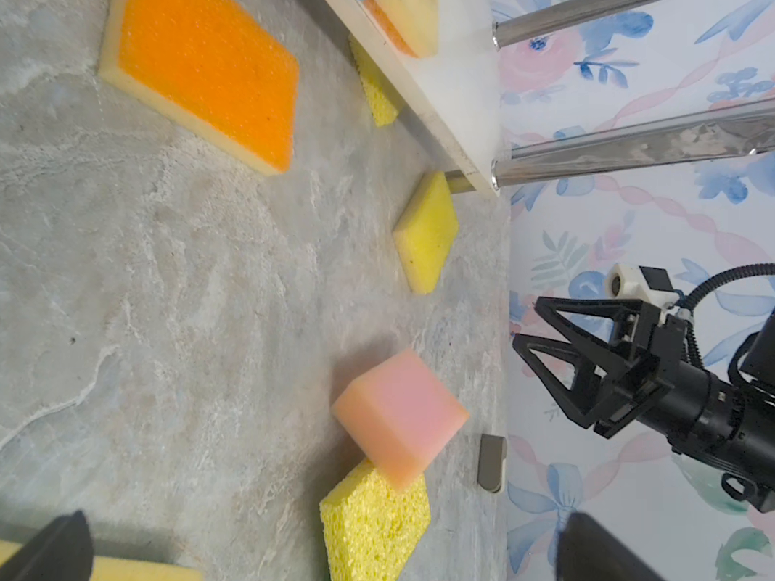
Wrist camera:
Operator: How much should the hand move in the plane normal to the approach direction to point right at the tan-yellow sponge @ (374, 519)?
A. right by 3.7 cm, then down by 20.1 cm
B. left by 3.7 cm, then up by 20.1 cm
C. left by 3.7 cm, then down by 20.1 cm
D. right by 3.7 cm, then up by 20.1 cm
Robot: A.
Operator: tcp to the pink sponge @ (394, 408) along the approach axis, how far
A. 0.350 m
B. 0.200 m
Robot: B.
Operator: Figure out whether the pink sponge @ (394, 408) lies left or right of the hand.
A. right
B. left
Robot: A.
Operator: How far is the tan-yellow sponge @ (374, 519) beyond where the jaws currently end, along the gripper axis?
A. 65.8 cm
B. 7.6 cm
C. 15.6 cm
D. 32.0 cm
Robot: C.
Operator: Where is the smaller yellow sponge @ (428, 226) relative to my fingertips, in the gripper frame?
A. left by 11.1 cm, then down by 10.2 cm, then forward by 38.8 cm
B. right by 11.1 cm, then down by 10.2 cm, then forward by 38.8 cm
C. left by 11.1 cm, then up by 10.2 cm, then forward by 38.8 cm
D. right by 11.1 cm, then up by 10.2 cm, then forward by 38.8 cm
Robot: B.
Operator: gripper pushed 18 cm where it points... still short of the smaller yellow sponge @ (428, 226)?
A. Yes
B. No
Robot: A.
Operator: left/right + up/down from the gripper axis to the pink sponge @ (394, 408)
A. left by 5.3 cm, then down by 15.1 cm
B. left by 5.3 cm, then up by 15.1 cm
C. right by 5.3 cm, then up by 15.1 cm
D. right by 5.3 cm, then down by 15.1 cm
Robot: D.
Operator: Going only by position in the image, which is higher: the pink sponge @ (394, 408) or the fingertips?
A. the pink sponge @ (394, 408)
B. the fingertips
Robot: A.
